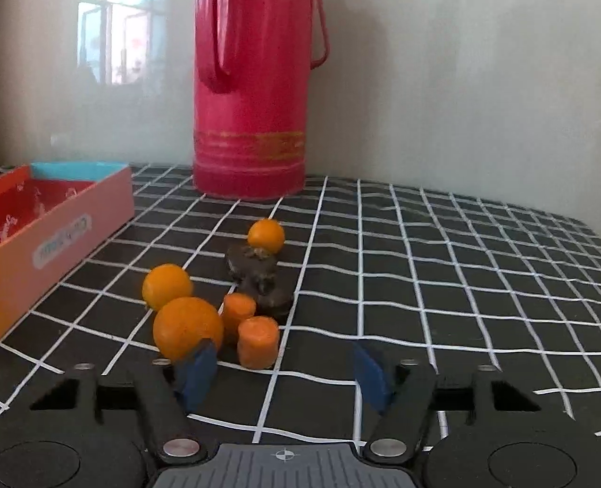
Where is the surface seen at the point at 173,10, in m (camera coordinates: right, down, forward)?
(-0.199, -0.384, 0.456)

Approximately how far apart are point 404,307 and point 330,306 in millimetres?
56

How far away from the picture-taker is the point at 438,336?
223 mm

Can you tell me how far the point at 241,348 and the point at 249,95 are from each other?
0.288 m

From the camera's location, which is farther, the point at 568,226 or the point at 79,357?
the point at 568,226

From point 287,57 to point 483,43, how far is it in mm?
315

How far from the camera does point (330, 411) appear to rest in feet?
0.543

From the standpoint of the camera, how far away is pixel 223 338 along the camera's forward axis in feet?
0.652

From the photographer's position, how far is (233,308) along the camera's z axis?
200 mm

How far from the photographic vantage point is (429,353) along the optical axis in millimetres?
207

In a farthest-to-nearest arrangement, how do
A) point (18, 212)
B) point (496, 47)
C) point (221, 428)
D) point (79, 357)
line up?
1. point (496, 47)
2. point (18, 212)
3. point (79, 357)
4. point (221, 428)

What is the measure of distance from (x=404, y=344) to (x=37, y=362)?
0.235 metres

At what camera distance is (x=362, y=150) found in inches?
20.49

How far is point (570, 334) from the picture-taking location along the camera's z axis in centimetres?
22.3

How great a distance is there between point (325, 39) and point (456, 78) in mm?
205

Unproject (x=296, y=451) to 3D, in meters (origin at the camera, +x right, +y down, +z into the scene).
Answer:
(0.000, 0.037, 0.055)

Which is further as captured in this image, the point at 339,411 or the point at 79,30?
the point at 79,30

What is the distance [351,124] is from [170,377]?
484mm

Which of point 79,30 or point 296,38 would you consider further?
point 79,30

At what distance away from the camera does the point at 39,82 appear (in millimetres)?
521

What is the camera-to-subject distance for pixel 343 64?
470mm

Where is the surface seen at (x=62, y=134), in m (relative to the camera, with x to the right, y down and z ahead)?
(-0.472, -0.227, 0.566)

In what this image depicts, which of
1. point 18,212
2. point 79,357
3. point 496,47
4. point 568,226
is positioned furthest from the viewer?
point 568,226
